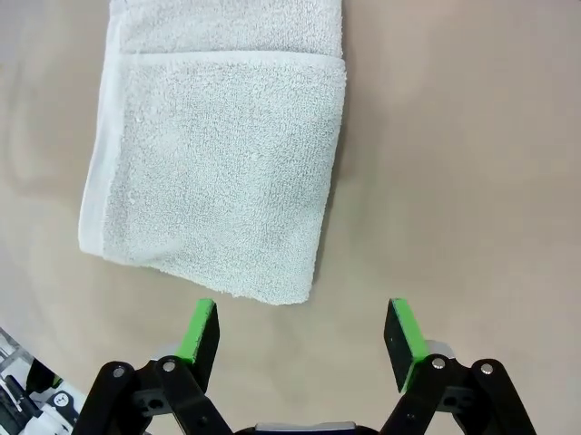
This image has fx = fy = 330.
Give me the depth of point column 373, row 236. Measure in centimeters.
20.4cm

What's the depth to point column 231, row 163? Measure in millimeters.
203mm

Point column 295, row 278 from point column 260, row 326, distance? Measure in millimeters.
64mm

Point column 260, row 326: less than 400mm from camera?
yep

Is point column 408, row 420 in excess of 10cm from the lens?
nope

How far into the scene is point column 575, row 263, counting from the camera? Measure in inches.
6.7in

